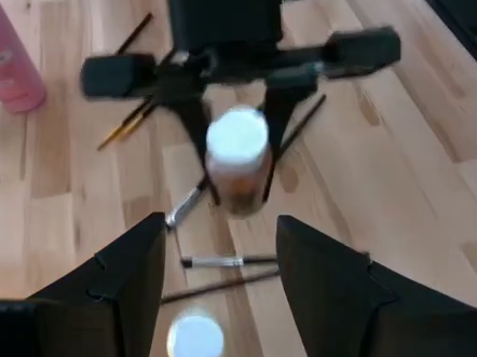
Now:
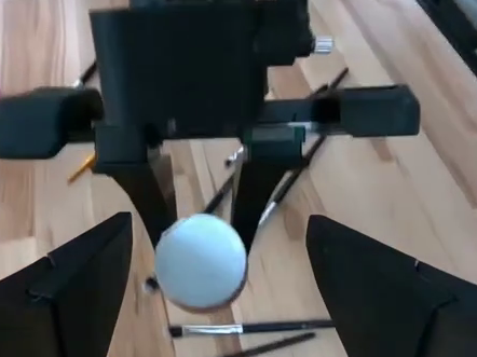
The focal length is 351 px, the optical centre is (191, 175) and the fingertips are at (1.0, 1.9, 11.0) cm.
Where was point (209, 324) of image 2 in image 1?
[215, 256]
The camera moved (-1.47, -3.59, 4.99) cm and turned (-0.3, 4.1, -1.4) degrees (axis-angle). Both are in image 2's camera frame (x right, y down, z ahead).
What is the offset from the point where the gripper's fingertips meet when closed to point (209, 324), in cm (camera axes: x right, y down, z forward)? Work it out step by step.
Match in image 1: (215, 256)
Lens distortion: small
Corrected for the turn = (215, 256) rotated by (0.3, -4.1, 1.4) degrees = (188, 254)
Parallax in y = 254 - 324 = -70 px
Pixels from centre = 254 - 175 = 79 px
Depth = (focal length * move down - pixels from centre * move ahead) / parallax = (351 * (-3.59) - 79 * 4.99) / (-70) = (-1260.09 - 394.21) / (-70) = -1654.3 / (-70) = 23.6 cm
Right of the camera = (x - centre x) * depth / focal length = (209 - 191) * 23.6 / 351 = 1.2 cm
Down from the camera = (y - centre y) * depth / focal length = (324 - 175) * 23.6 / 351 = 10.0 cm
Offset = (right, down, depth) - fingertips = (1.2, 10.0, 23.6) - (1.0, 1.9, 11.0) = (0.2, 8.1, 12.6) cm
Would closing now pinch that exact spot? no
